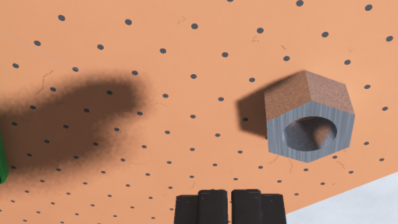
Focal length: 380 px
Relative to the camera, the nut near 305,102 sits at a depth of 160 mm.
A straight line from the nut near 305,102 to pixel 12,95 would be 143 mm long.
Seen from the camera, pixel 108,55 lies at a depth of 173 mm.
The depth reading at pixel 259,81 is 179 mm.
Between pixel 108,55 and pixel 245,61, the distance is 62 mm.
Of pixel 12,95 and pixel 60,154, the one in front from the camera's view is pixel 12,95.
